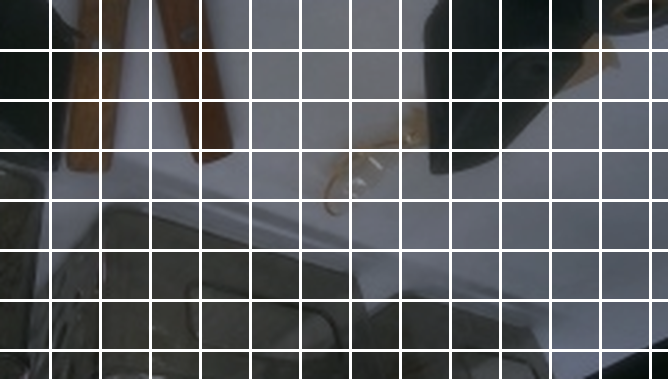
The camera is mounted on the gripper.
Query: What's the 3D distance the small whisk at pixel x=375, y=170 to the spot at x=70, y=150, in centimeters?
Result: about 12.9 centimetres
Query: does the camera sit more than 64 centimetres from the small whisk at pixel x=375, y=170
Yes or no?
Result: no
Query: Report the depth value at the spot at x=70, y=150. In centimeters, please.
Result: about 21.1 centimetres
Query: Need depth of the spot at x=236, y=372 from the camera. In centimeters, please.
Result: about 23.8 centimetres
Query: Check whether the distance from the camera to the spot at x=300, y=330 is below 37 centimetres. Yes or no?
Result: yes
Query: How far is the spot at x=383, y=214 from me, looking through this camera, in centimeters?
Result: about 30.3 centimetres
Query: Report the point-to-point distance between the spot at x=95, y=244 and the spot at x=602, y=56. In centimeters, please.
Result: about 21.6 centimetres
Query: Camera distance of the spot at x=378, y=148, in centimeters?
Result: about 26.2 centimetres
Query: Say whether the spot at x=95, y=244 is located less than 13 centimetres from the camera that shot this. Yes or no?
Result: no
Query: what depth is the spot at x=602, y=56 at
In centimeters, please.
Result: about 23.4 centimetres
